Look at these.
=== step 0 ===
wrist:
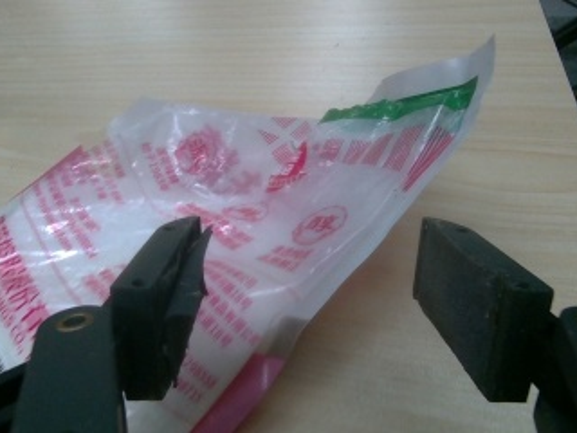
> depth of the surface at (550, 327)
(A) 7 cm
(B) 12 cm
A
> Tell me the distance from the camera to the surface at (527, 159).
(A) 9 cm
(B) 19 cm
B
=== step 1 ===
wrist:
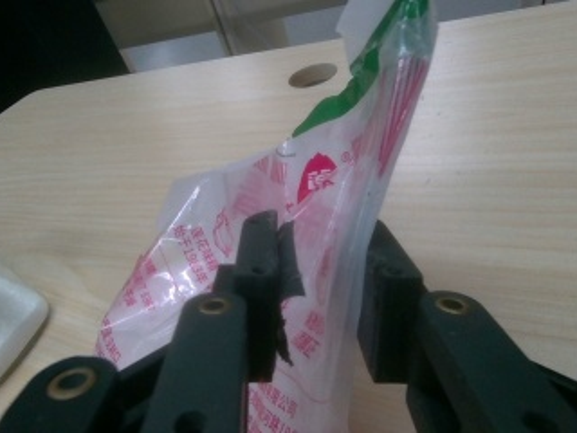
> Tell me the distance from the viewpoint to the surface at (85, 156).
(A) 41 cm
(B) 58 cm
A
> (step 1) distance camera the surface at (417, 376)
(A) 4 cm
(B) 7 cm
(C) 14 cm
B
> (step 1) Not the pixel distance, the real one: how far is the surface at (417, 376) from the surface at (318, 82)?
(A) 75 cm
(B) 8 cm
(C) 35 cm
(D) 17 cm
C
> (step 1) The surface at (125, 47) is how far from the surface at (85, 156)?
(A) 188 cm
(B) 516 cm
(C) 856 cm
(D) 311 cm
A
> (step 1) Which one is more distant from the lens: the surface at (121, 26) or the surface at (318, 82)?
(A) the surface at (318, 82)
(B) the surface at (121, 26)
B
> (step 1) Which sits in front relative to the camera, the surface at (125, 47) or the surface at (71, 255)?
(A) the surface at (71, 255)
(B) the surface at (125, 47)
A
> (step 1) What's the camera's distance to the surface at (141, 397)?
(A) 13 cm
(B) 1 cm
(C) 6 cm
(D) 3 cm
C
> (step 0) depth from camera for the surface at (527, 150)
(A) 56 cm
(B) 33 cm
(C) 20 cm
C
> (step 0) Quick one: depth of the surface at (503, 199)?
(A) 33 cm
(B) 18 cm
B
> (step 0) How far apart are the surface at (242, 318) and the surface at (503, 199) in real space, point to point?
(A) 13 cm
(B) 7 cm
A
